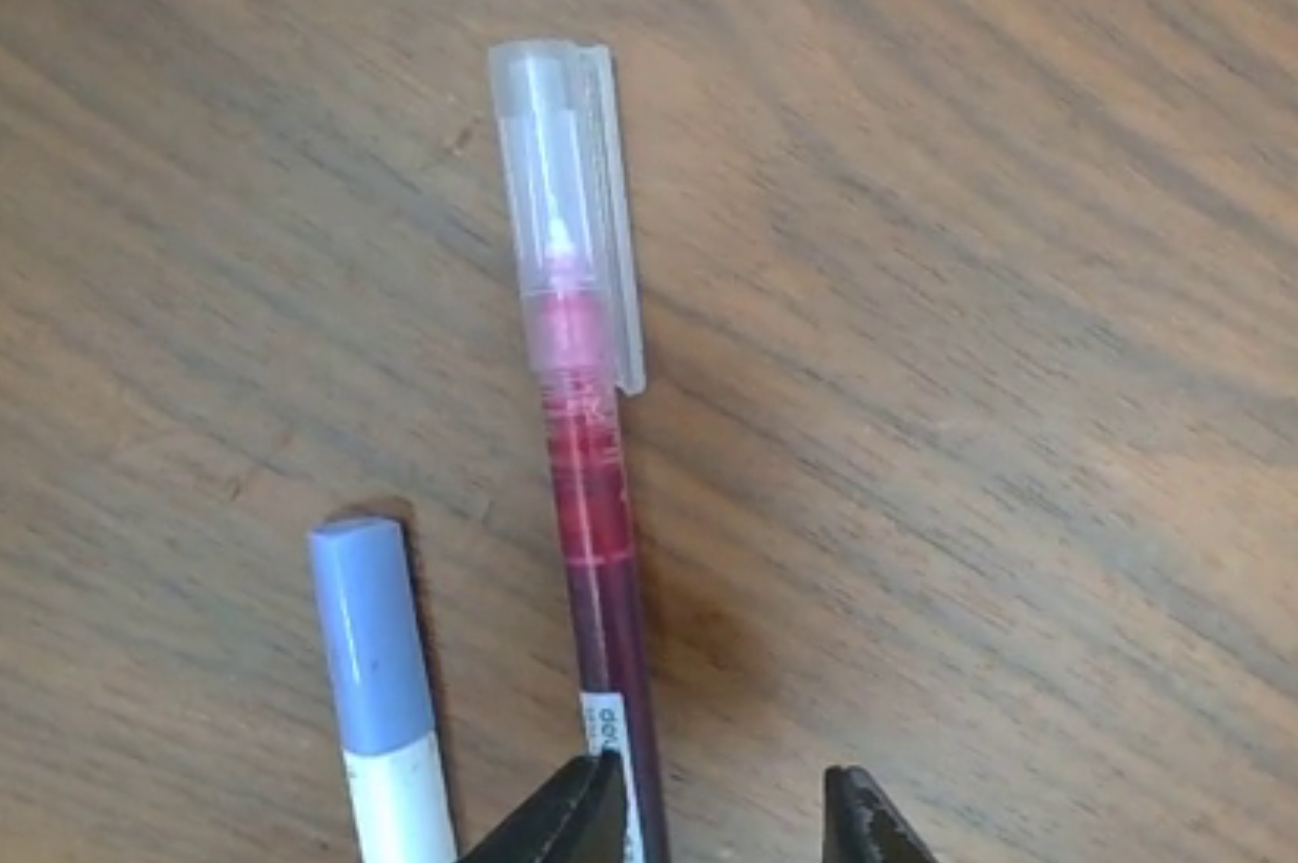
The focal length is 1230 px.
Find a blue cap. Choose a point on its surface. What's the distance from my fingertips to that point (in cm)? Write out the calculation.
Where the fingertips would meet: at (720, 789), depth ~ 14.8 cm
Blue cap: at (360, 552), depth ~ 16.1 cm
Ahead = object depth - fingertip depth = 16.1 - 14.8 = 1.3 cm
Right of the fingertips ~ -4.8 cm
Down from the fingertips ~ -2.9 cm
Straight-line distance = sqrt(ahead**2 + right**2 + down**2) = sqrt(1.3**2 + (-4.8)**2 + (-2.9)**2) = 5.8 cm
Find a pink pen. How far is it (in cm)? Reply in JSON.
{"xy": [556, 86], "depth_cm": 15.2}
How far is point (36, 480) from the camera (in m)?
0.16
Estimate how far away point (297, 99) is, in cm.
15.5
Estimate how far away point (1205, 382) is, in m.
0.17
